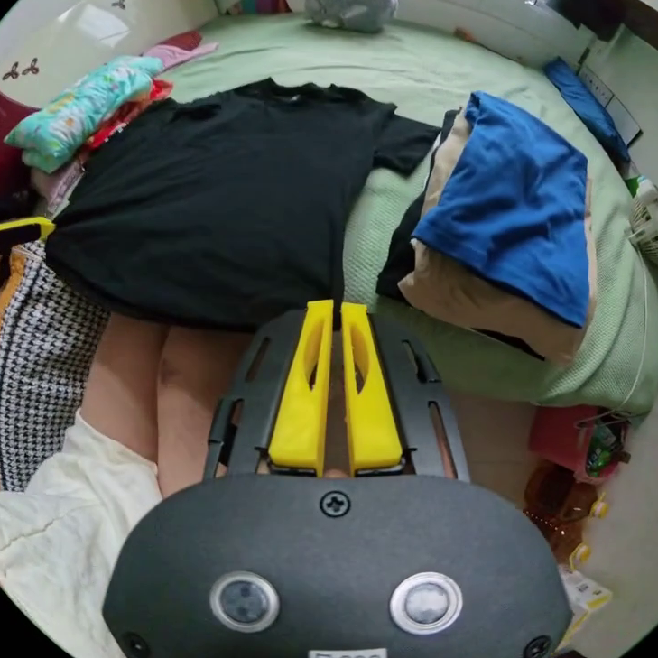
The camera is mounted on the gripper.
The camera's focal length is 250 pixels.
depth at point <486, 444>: 66cm
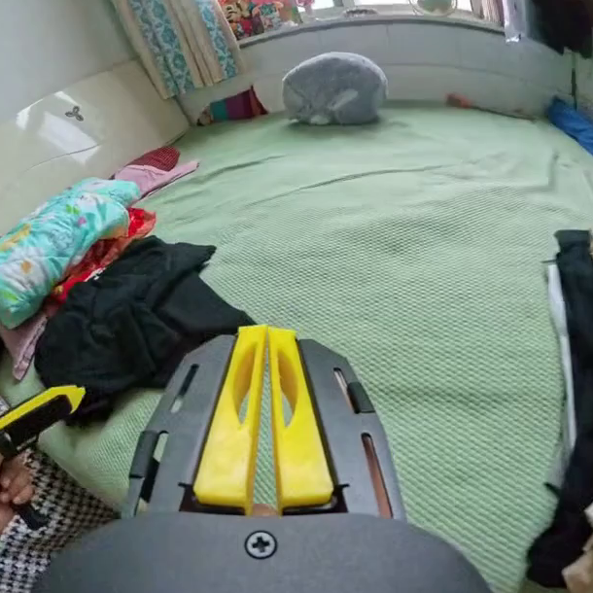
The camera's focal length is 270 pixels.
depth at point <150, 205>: 72cm
